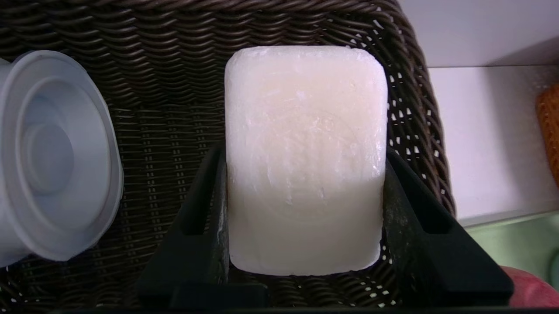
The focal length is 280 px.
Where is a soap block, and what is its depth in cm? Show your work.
Position in the image: (305, 161)
Endpoints: (306, 46), (306, 275)
Span in pixels = 275 - 46 = 229 px
Actual span ~ 8.8 cm
Distance from the camera = focal length * actual span / span in pixels = 280 * 8.8 / 229 = 10.8 cm
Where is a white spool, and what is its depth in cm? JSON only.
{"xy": [52, 157], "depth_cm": 15.0}
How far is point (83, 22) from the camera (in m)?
0.142
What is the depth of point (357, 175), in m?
0.107
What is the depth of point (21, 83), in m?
0.124
